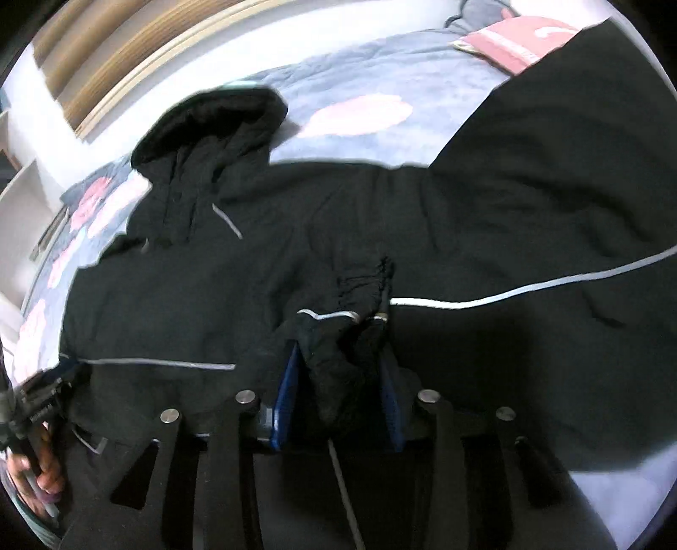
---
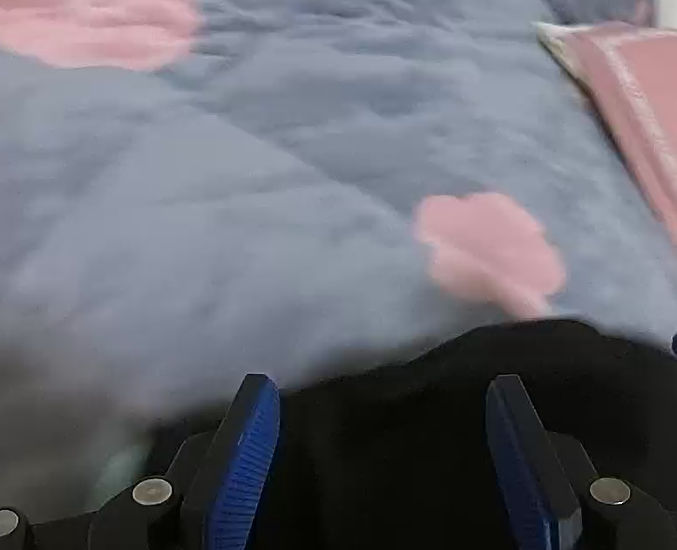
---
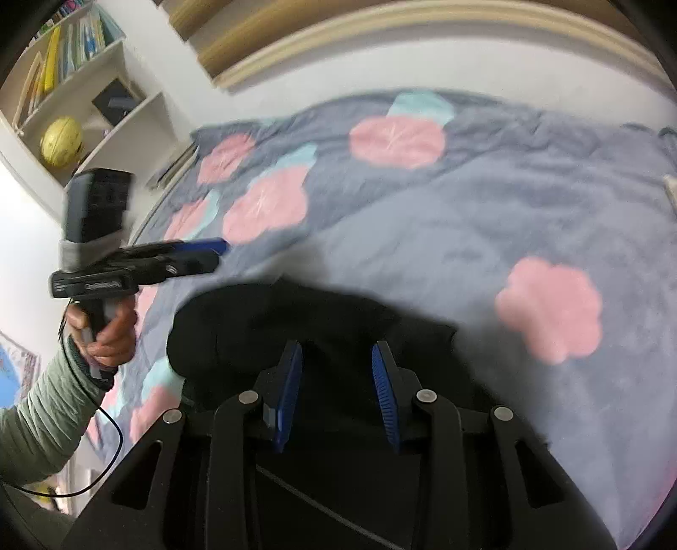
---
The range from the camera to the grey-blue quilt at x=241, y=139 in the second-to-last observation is 16 inches.
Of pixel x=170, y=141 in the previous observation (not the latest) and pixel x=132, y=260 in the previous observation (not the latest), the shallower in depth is pixel x=132, y=260 in the previous observation (not the latest).
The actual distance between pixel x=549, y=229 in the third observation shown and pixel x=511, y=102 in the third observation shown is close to 14 inches.
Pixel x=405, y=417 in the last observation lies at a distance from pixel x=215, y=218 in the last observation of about 26 inches.
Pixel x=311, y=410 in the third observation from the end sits 4 inches from the camera.
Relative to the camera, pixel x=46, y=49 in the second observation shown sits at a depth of 14 inches.
